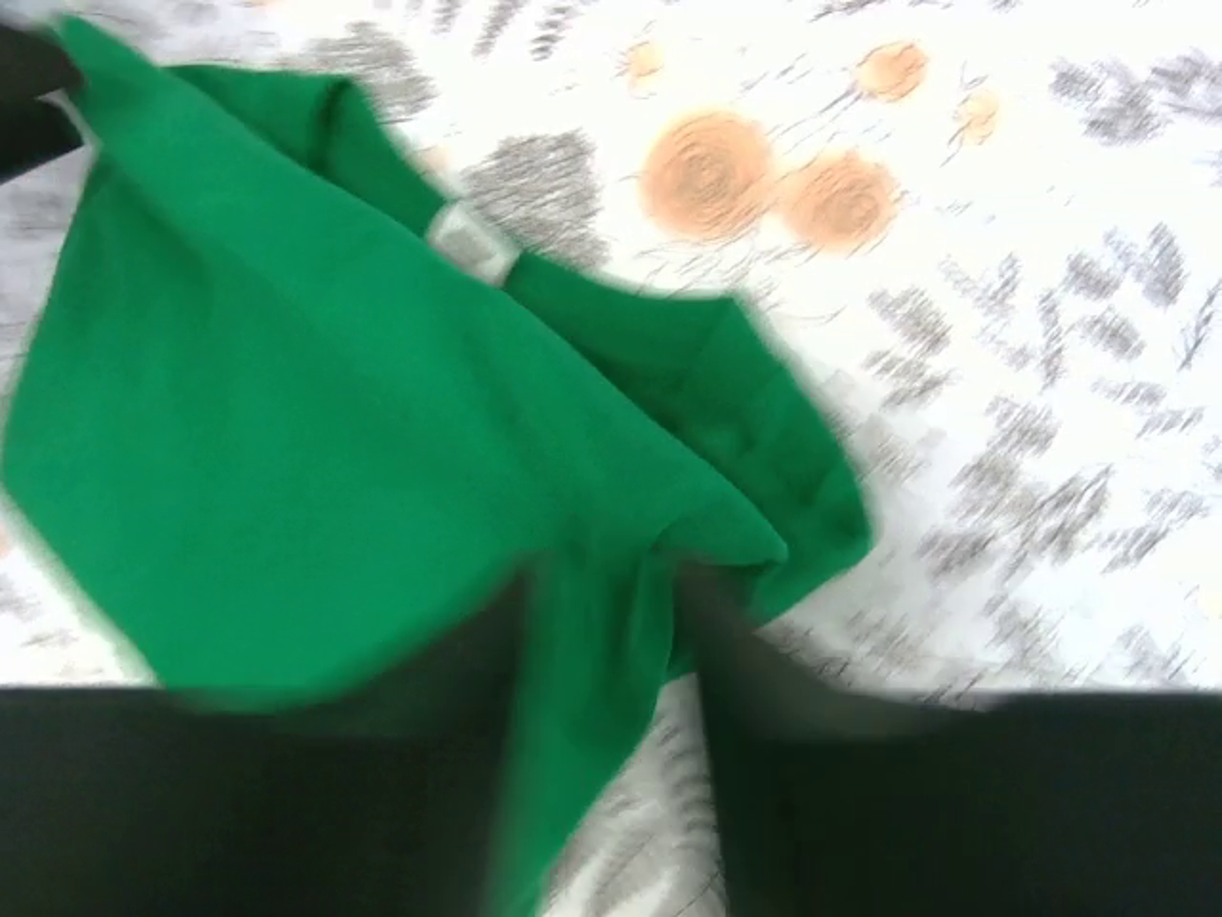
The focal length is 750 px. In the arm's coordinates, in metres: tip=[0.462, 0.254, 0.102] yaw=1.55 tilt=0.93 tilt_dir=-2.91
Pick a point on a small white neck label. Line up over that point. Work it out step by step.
Small white neck label: at (464, 237)
Spot straight below the gripper: (668, 543)
Error right in the picture ~ -0.076 m
Error up in the picture ~ 0.097 m
Picture right, in the arm's axes = (cos(yaw), sin(yaw)) = (cos(1.55), sin(1.55)) = (0.021, 1.000)
Picture up, in the arm's axes = (-sin(yaw), cos(yaw)) = (-1.000, 0.021)
Move = error right * picture right + error up * picture up = -0.076 * (0.021, 1.000) + 0.097 * (-1.000, 0.021) = (-0.099, -0.074) m
Goal = tip + move = (0.462, 0.254) + (-0.099, -0.074) = (0.363, 0.180) m
Distance to move = sqrt((-0.099)**2 + (-0.074)**2) = 0.124 m
Lined up already (within 0.02 m)? 0.124 >= 0.02, so no
